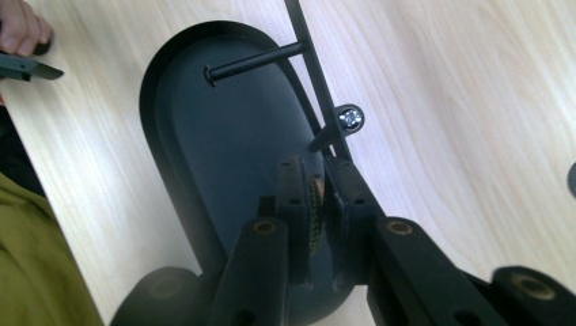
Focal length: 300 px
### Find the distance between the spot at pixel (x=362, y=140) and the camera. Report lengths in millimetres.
299 mm.

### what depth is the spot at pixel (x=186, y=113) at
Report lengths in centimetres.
30.1 cm.

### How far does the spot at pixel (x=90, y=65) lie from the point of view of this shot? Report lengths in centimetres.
30.3 cm.

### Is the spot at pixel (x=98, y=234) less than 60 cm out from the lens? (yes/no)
Yes.

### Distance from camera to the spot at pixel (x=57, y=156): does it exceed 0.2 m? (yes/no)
Yes.

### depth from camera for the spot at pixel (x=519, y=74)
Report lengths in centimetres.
29.4 cm.

